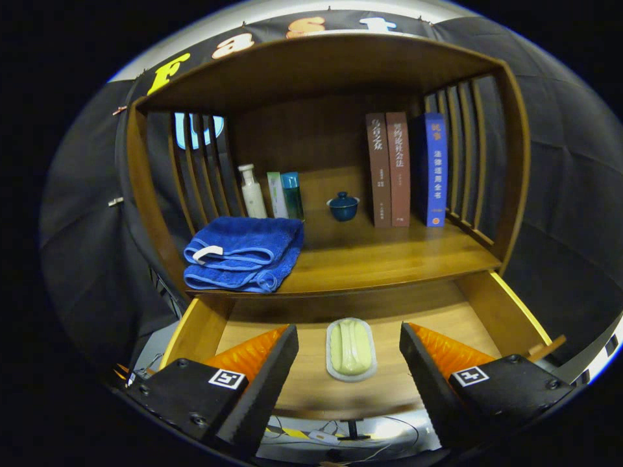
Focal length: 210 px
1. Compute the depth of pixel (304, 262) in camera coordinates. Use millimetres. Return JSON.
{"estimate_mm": 347}
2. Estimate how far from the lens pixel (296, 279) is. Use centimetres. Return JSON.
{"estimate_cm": 30.6}
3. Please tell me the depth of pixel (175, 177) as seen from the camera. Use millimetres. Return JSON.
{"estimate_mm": 334}
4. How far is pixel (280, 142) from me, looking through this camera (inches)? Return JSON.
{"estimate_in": 20.5}
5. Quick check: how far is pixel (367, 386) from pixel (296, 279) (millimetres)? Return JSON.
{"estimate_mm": 211}
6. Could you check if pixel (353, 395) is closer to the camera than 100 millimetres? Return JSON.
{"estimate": false}
